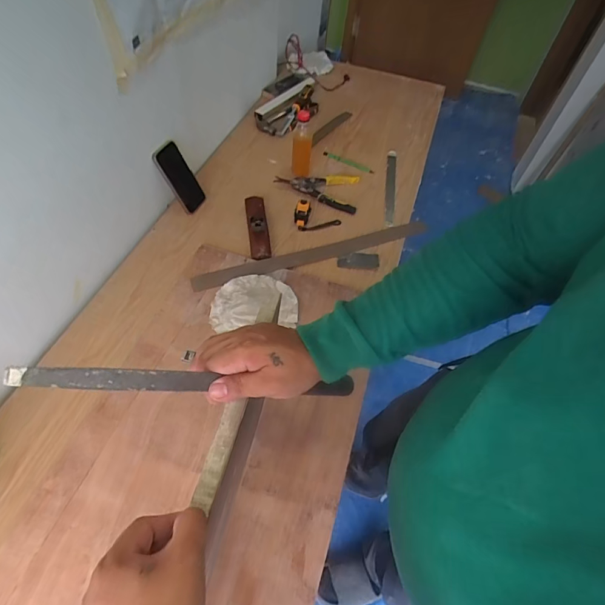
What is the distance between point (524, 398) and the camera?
0.242m

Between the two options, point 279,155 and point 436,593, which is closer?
point 436,593

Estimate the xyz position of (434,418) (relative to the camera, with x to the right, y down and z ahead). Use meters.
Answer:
(0.111, 0.098, 0.335)

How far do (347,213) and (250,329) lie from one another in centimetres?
73.6

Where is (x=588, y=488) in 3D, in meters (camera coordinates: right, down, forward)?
(0.141, 0.092, 0.196)

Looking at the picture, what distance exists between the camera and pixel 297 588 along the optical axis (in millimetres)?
574

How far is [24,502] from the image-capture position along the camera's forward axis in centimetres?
62.0

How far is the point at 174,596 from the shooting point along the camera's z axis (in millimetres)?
259

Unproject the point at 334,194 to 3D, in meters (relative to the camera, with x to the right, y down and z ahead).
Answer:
(0.093, -0.309, 1.138)

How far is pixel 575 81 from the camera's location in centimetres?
159.6

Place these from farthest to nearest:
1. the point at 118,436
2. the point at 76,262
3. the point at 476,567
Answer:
the point at 76,262, the point at 118,436, the point at 476,567

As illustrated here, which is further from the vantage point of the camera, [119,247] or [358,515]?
[358,515]

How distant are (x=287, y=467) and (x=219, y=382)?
0.359 m

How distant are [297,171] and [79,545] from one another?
1027 millimetres

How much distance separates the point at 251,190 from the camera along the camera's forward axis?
1.061 meters

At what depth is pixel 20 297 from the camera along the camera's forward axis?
29.69 inches

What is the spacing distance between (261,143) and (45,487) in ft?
3.394

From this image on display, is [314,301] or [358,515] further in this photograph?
[358,515]

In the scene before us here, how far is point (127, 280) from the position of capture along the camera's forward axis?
3.018ft

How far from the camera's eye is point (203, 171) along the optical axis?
1155 millimetres

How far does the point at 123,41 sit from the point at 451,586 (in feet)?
2.953

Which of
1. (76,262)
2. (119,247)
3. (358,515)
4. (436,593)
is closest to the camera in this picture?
(436,593)

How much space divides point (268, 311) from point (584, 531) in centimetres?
34.7
